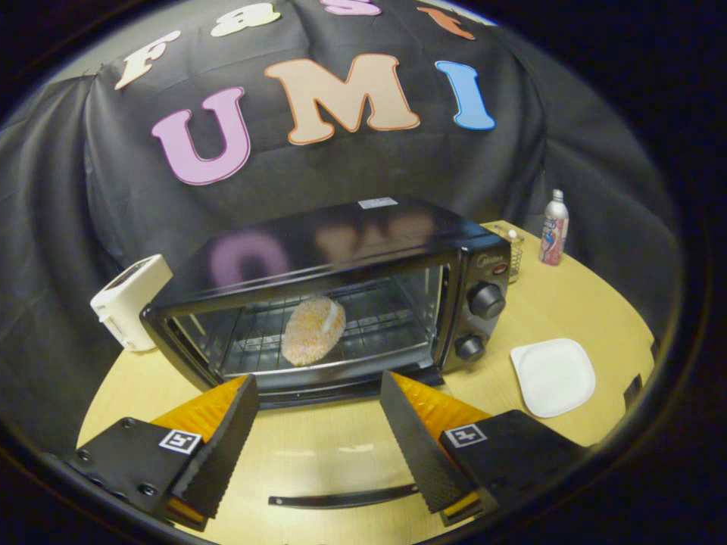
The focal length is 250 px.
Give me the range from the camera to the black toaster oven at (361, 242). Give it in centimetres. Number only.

21.1

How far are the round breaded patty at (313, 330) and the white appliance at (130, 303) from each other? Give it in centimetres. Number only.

38.1

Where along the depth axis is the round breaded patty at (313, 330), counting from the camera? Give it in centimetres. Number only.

23.0

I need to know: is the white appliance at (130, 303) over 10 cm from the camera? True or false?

True.

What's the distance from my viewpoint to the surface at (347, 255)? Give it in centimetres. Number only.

19.1

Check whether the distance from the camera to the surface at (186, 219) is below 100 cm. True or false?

True.

